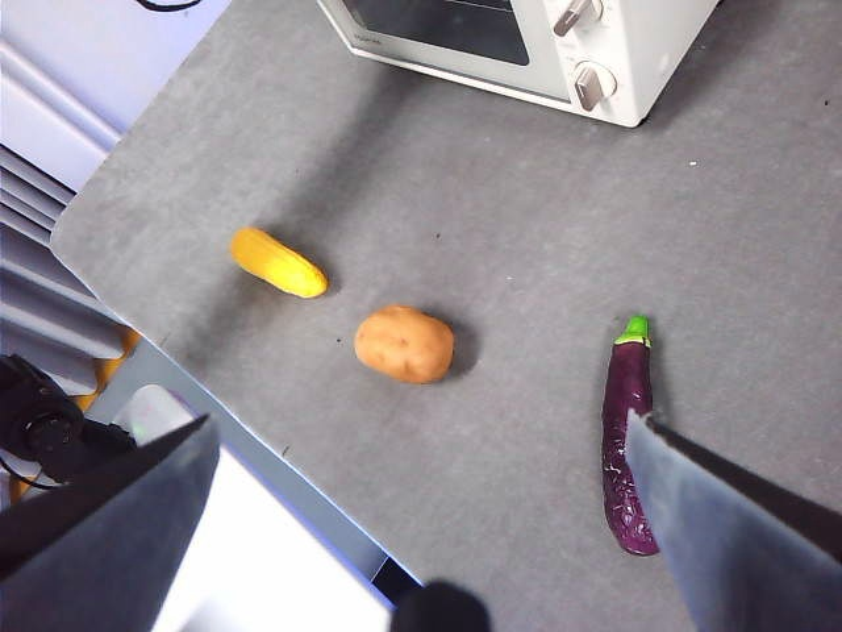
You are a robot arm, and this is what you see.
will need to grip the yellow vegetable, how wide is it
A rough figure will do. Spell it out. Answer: four centimetres
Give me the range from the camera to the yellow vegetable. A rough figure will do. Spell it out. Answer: fifty-nine centimetres
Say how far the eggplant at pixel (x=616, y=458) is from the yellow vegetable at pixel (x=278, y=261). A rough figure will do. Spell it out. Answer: thirty-seven centimetres
